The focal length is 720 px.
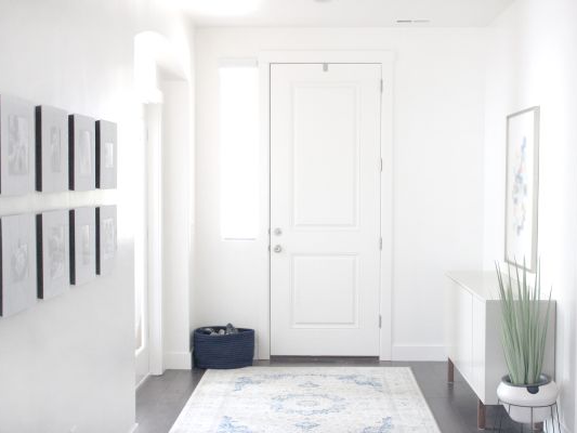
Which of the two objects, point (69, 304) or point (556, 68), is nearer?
point (69, 304)

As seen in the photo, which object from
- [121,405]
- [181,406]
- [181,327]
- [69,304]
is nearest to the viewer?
[69,304]

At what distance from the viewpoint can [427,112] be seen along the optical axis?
5.40 m

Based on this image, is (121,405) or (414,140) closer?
(121,405)

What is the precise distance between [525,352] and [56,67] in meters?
2.54

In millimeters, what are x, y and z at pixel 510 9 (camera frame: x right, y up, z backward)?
(1447, 1351, -4707)

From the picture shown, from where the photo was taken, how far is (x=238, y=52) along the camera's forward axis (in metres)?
5.39

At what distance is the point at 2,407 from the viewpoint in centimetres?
207

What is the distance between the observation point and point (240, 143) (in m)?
5.46

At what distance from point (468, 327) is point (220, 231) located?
207 cm

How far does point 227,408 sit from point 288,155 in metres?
1.99

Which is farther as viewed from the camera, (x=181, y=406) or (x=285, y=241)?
(x=285, y=241)

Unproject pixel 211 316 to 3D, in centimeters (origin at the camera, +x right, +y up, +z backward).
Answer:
(-58, -76, -548)

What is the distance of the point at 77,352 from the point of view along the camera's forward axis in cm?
273

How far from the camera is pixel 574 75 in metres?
3.52

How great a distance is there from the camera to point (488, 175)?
5.28 meters

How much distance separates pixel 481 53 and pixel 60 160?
3.77 metres

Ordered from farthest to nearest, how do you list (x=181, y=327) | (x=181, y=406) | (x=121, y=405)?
(x=181, y=327)
(x=181, y=406)
(x=121, y=405)

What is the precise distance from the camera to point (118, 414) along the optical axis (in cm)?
334

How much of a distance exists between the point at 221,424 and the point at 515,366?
1.61 meters

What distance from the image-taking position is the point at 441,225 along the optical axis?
214 inches

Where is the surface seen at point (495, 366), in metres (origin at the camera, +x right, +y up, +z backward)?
(1.09, -0.79, -3.81)

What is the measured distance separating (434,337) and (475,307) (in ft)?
4.83
